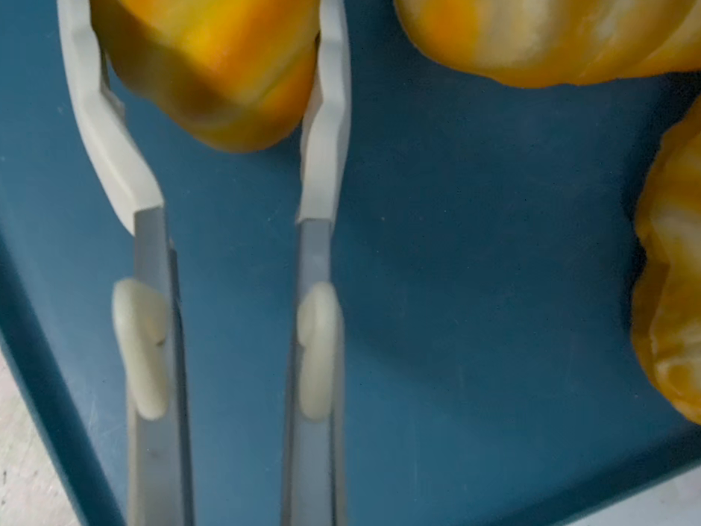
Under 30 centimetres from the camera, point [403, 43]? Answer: yes
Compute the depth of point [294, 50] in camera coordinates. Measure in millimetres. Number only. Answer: 118
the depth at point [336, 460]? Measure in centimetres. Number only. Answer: 7.3
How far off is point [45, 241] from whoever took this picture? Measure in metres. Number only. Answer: 0.150
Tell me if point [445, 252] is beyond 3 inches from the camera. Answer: yes
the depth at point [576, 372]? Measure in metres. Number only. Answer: 0.217
